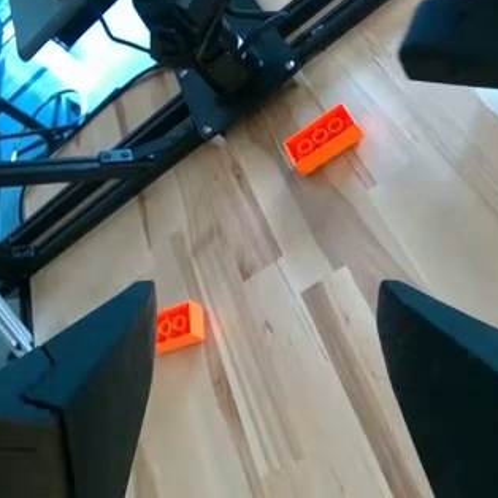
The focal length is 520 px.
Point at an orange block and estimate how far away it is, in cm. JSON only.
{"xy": [332, 134], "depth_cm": 45.5}
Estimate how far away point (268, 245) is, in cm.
46.6
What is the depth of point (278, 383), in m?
0.403
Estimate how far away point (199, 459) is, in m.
0.414
